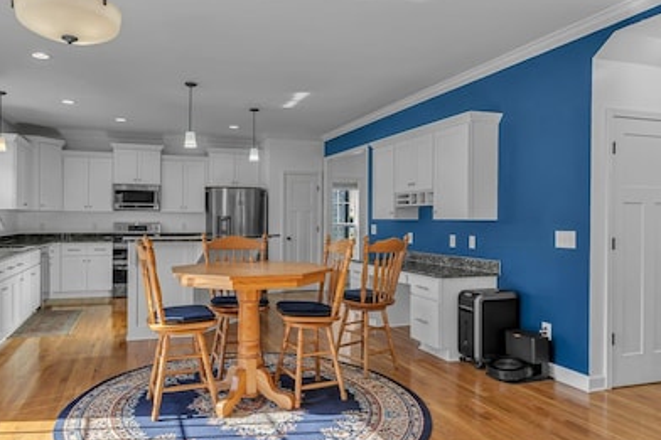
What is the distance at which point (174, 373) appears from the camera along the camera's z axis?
3259 millimetres

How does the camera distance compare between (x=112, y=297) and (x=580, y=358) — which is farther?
(x=112, y=297)

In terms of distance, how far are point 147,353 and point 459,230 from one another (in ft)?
10.5

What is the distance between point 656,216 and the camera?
411 cm

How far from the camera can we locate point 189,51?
4186 mm

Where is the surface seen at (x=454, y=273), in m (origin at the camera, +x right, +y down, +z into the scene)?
(1.09, 0.49, 4.75)

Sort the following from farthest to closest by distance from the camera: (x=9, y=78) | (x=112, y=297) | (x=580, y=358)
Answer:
(x=112, y=297) > (x=9, y=78) > (x=580, y=358)

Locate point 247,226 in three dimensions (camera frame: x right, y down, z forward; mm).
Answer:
(-1329, 110, 7995)

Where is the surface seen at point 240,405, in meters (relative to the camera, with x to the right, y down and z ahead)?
(-0.59, 1.20, 3.27)

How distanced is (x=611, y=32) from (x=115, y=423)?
13.3 feet

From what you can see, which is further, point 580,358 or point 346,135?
point 346,135

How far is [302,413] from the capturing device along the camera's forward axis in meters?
3.17

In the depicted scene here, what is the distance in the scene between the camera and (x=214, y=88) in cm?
539

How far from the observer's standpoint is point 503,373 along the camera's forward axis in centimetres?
396

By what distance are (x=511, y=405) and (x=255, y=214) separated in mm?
5317

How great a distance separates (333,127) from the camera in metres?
7.66

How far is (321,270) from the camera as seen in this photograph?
129 inches

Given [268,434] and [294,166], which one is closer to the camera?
[268,434]

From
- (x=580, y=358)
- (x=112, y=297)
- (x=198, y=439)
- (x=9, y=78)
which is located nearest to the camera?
(x=198, y=439)

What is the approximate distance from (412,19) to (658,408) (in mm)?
3018

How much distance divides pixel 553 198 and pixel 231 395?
111 inches

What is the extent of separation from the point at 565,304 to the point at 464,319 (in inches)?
30.8

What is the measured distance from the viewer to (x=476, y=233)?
5024 millimetres
